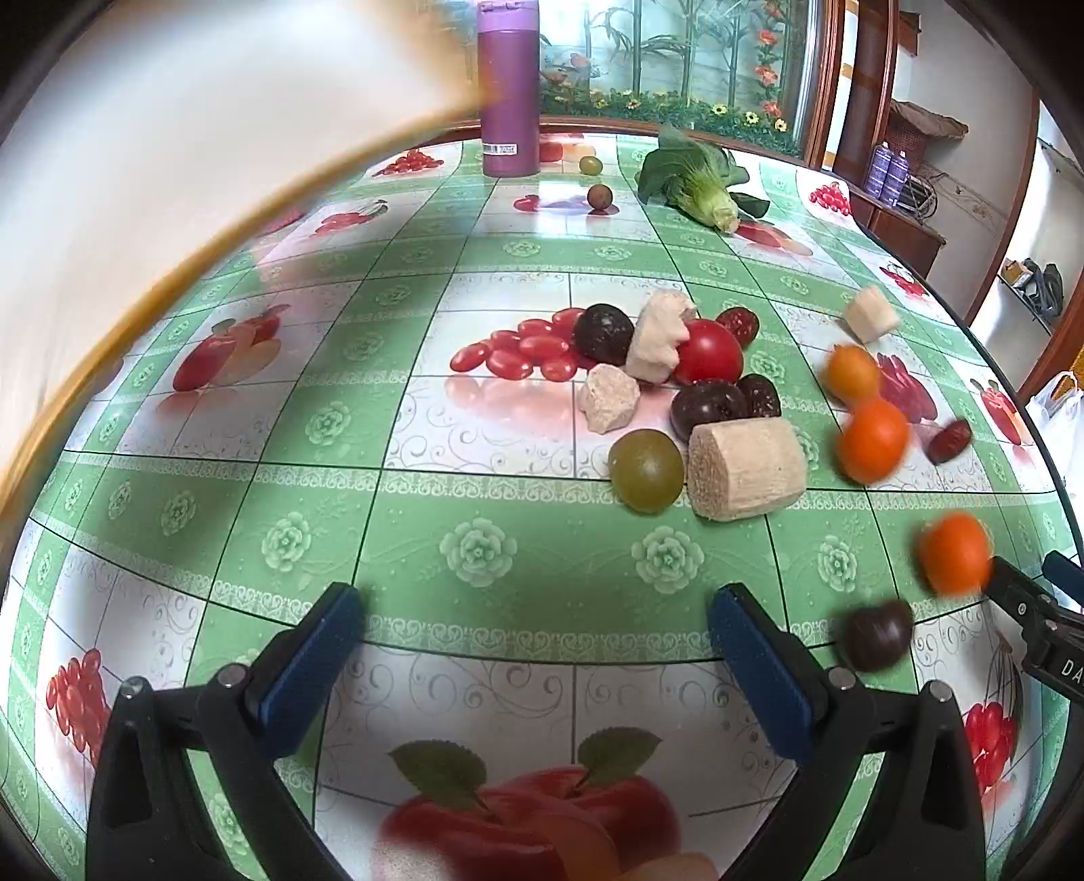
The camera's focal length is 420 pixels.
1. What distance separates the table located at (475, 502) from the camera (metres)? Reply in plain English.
The depth of the table located at (475, 502) is 0.133m.
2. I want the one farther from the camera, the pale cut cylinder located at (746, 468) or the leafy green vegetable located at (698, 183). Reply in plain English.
When the pale cut cylinder located at (746, 468) and the leafy green vegetable located at (698, 183) are compared by camera distance, the farther is the leafy green vegetable.
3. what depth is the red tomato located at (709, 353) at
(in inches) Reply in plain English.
The camera is separated from the red tomato located at (709, 353) by 5.6in.
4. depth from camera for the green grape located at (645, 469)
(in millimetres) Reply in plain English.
The depth of the green grape located at (645, 469) is 119mm.
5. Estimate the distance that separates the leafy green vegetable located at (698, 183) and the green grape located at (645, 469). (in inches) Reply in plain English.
Taking depth into account, the leafy green vegetable located at (698, 183) and the green grape located at (645, 469) are 11.7in apart.
